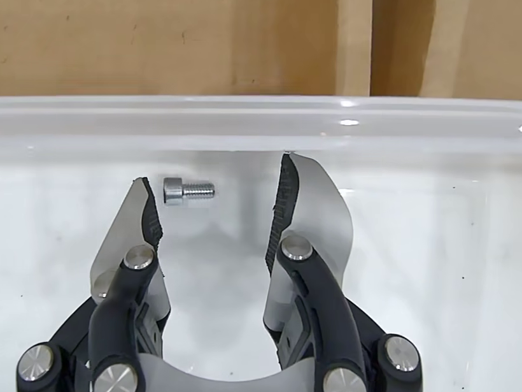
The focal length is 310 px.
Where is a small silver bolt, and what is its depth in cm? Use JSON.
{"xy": [188, 192], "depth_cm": 13.5}
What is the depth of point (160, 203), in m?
0.140
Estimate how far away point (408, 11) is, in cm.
8.8
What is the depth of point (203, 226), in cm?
14.1
